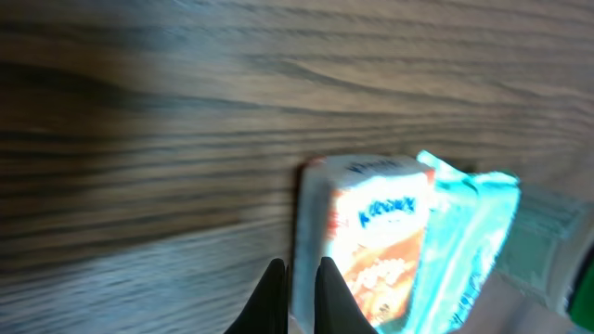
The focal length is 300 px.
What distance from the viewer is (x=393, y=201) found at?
107mm

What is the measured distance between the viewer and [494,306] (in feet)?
0.94

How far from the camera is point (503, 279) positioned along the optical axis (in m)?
0.18

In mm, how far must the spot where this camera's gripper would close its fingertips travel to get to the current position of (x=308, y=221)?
21

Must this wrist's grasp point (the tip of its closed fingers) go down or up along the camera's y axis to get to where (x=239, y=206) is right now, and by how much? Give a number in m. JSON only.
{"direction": "up", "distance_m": 0.020}

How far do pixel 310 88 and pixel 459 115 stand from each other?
0.317ft

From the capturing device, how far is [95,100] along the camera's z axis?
7.4 cm

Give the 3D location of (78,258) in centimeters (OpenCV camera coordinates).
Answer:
(-6.1, 2.5, 8.4)

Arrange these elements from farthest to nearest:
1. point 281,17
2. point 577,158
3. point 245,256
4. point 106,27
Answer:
point 577,158 → point 245,256 → point 281,17 → point 106,27

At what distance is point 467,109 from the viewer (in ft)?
0.53

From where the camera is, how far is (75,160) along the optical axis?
0.250 ft

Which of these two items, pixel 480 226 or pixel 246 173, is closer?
pixel 246 173

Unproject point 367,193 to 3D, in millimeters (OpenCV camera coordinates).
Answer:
(23, 8, 100)

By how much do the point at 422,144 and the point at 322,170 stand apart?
0.07m

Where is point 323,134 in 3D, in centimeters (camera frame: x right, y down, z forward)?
(1.0, -1.2, 11.5)

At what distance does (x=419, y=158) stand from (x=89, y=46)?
0.411 feet

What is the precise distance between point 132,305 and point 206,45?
0.08 metres

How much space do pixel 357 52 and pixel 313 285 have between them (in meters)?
0.09

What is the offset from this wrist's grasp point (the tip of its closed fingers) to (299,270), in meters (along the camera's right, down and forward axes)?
(0.001, 0.007, 0.024)

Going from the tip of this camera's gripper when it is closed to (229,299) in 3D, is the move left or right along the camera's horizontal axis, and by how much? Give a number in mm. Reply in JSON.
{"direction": "left", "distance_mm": 25}

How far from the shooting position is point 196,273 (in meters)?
0.10

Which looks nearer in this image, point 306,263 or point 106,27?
point 106,27

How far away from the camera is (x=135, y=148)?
0.271ft

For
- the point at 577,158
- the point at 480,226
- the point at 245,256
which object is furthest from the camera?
the point at 577,158

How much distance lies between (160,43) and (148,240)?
2.27 inches

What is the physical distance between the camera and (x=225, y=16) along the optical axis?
0.08m

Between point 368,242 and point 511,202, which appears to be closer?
point 368,242
